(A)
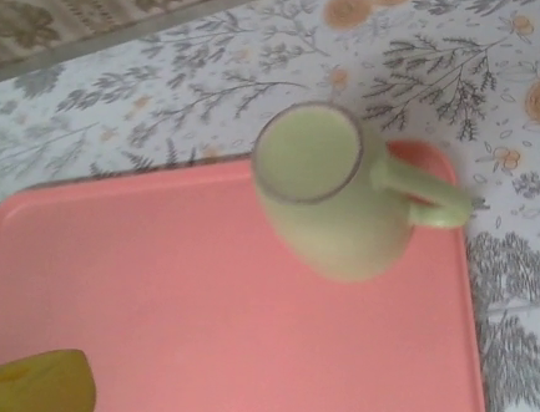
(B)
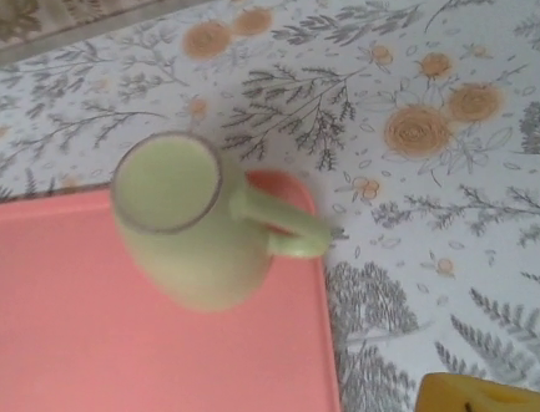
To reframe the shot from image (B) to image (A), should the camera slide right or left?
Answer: left
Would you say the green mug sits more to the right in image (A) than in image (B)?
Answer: yes
